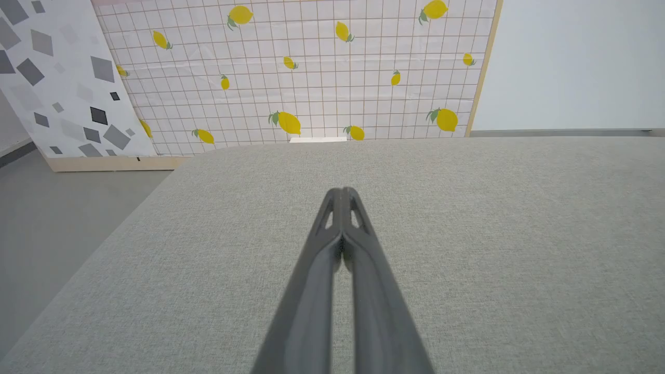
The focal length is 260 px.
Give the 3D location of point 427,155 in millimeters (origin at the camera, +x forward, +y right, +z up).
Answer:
(380, 147, 33)

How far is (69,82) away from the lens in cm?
84.1

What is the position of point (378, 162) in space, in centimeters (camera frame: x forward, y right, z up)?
(36.8, 7.1, 2.2)

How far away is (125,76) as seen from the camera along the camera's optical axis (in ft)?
2.734

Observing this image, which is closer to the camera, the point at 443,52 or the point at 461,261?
the point at 461,261

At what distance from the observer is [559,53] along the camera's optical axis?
2.929ft

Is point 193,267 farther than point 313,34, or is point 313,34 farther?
point 313,34

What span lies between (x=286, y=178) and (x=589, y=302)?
326 millimetres

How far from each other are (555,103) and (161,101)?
4.908 feet

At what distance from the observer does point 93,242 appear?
0.754 metres

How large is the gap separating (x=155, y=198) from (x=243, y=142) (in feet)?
2.023

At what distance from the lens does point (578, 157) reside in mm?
361

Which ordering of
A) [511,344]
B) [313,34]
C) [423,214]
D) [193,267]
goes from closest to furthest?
[511,344]
[193,267]
[423,214]
[313,34]

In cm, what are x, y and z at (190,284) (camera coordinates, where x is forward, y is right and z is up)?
(23.1, -12.6, -9.7)

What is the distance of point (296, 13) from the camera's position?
72.3 centimetres

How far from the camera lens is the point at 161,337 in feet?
0.628

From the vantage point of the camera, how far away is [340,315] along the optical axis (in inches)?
7.64

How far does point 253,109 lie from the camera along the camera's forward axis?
2.903 feet

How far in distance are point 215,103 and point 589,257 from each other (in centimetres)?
96.4

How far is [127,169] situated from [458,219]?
123.9 centimetres

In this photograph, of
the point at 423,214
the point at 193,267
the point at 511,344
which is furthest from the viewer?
the point at 423,214

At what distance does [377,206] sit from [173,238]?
0.753ft

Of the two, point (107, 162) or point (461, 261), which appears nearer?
point (461, 261)
